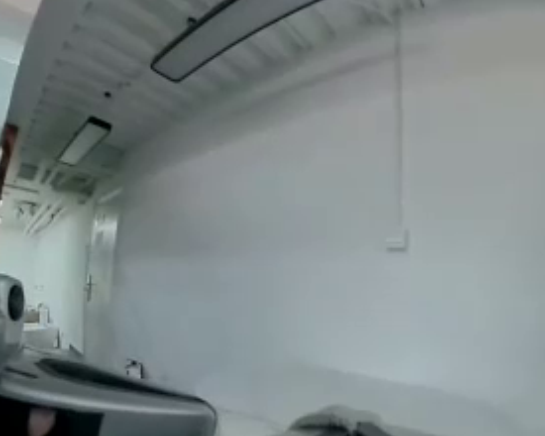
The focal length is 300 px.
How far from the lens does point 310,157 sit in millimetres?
1543

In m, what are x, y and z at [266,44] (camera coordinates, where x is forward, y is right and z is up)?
(1.853, -0.074, 1.096)

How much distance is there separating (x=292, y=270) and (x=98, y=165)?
311.7 centimetres

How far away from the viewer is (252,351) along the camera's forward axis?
1503 mm

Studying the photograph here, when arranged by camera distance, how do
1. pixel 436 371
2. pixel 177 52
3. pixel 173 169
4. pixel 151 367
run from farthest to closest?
pixel 173 169
pixel 151 367
pixel 177 52
pixel 436 371

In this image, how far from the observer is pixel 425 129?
115.2 centimetres

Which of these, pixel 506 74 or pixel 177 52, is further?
pixel 177 52

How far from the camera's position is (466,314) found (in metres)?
0.860

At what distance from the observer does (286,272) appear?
1.466 m

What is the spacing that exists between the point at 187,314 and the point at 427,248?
5.222ft

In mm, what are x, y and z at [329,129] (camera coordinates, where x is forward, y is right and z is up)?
(1503, 277, 453)

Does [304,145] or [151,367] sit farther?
[151,367]

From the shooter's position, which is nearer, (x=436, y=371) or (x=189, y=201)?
(x=436, y=371)

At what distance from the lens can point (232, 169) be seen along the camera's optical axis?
1.956 metres

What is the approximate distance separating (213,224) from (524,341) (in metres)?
1.778

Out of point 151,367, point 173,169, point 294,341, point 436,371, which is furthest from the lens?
point 173,169

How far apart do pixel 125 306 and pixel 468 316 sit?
279.3cm

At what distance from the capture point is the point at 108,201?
11.721 ft

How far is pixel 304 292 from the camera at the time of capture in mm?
1363

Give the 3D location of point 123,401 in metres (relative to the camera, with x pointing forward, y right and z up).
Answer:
(0.094, -0.056, -0.062)

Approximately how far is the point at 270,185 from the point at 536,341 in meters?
1.445

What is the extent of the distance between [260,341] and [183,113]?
2.074 meters

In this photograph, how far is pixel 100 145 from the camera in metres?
3.438
